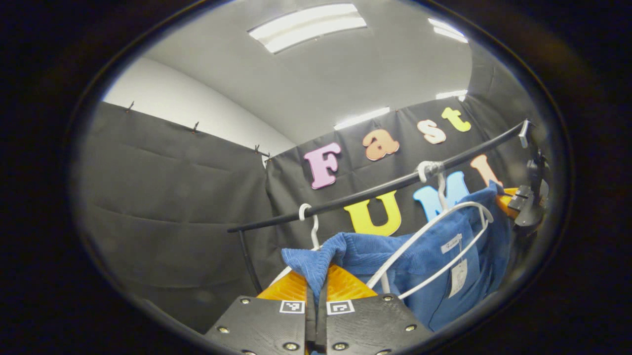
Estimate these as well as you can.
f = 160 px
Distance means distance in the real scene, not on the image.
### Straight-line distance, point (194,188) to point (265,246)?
61.3cm

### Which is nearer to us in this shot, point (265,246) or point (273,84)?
point (265,246)

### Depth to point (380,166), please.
96.4cm

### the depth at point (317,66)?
153.9cm

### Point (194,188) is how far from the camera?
71.0cm

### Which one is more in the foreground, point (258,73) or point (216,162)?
point (216,162)

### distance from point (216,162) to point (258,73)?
154.8cm

